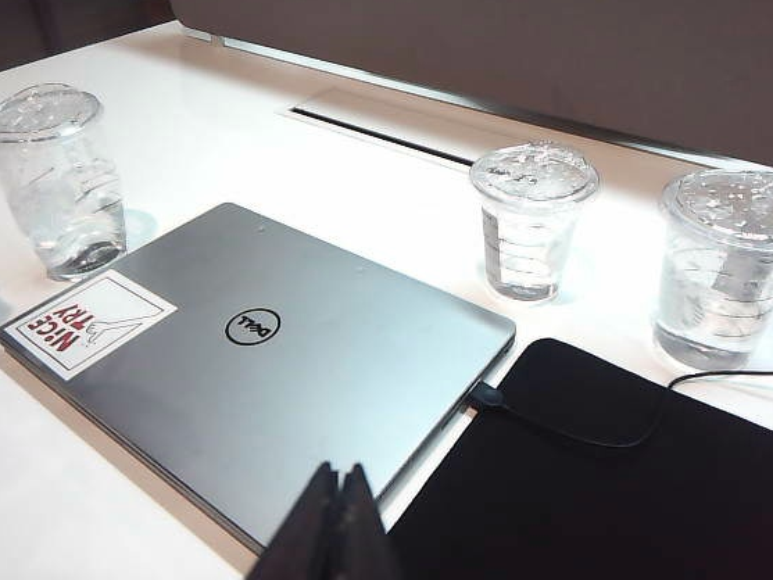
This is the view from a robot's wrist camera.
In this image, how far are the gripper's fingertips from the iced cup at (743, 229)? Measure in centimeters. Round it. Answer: 36
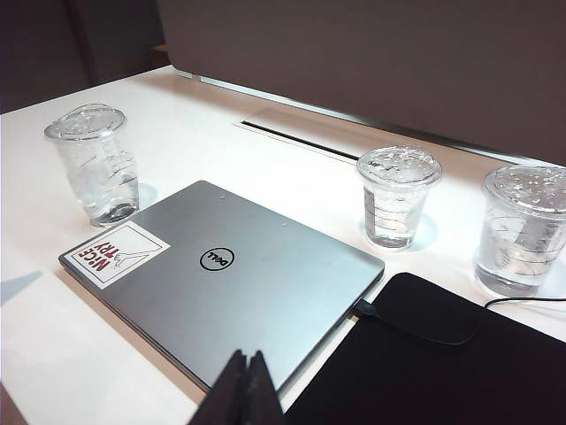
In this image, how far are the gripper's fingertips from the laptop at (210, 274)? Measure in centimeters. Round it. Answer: 37
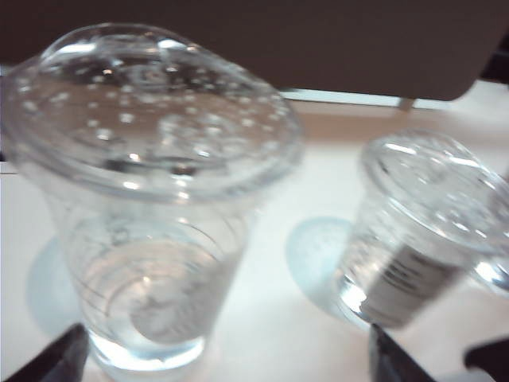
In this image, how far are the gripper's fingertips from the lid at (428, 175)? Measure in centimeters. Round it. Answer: 16
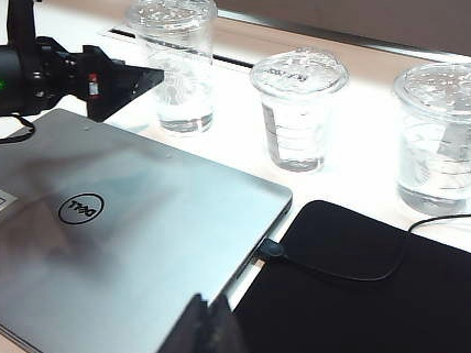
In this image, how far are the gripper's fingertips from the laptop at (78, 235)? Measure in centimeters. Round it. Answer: 37
